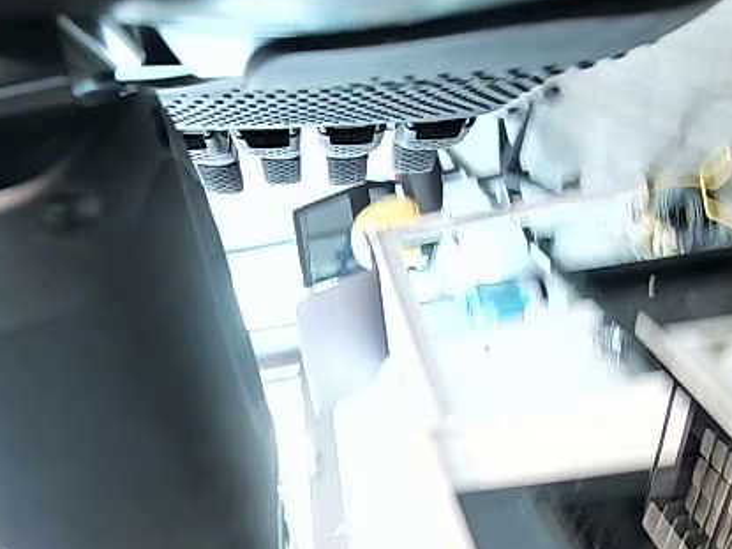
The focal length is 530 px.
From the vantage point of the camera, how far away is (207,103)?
0.08 meters

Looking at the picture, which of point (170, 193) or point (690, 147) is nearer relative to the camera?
point (170, 193)

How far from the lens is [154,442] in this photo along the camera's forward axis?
0.208 feet

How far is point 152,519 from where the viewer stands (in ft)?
0.22

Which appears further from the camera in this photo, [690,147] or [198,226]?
[690,147]

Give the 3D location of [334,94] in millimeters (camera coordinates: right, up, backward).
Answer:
(-5, 26, -78)

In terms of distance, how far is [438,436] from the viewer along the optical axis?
0.79 m

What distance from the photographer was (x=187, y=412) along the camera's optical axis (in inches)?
2.58

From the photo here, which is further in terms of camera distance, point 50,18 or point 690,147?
point 690,147

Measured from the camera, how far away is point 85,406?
58 mm

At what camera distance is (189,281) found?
6.4cm

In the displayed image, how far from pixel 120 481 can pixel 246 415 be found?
18mm

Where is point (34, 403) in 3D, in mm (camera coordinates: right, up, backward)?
(-37, -14, -56)

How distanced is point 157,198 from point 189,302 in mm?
13

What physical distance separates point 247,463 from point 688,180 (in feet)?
5.15

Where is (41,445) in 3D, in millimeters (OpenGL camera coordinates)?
(-37, -20, -57)

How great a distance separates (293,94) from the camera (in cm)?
7.7

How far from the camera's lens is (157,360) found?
62 millimetres

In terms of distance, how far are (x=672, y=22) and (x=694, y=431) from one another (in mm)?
683

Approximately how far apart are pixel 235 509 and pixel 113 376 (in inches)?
1.10
